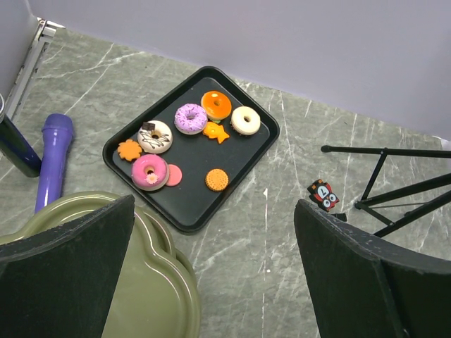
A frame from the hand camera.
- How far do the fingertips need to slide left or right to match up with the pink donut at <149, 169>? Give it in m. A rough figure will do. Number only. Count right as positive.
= -0.14
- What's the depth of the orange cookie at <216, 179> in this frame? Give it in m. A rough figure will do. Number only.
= 0.57
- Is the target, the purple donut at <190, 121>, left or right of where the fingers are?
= left
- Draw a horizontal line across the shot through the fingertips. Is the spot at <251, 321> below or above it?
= below
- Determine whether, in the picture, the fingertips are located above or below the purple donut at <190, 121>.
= below
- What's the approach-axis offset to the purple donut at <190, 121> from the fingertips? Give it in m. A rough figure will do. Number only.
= 0.36
